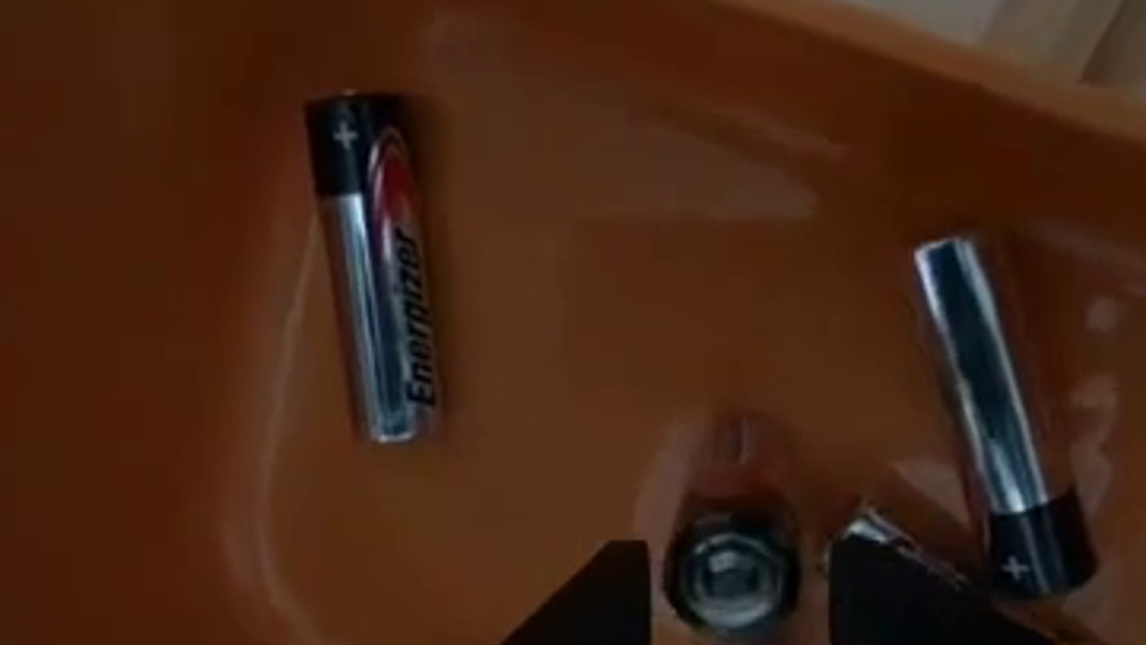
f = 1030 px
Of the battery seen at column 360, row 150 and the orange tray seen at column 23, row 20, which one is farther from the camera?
the battery
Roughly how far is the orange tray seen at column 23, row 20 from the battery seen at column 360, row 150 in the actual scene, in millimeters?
46 mm
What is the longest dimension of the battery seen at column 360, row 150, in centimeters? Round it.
5 cm
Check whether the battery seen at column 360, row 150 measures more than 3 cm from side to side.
no
